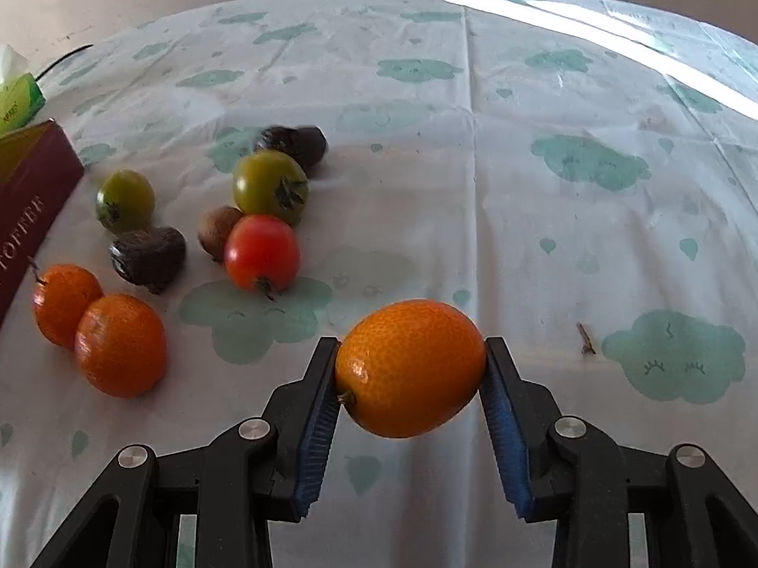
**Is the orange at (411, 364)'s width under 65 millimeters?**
Yes

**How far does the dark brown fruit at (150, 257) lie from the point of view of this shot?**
The dark brown fruit at (150, 257) sits about 15.9 centimeters away.

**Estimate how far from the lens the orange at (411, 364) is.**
Its depth is about 9.5 centimeters.

